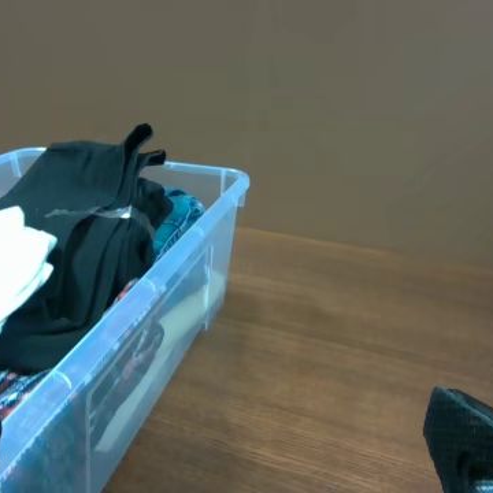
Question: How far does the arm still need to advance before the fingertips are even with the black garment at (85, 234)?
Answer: Approximately 22.4 centimeters.

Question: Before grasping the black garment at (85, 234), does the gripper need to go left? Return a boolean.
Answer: True

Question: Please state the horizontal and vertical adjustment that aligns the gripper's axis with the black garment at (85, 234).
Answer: Left by 10.1 centimeters / down by 5.6 centimeters.

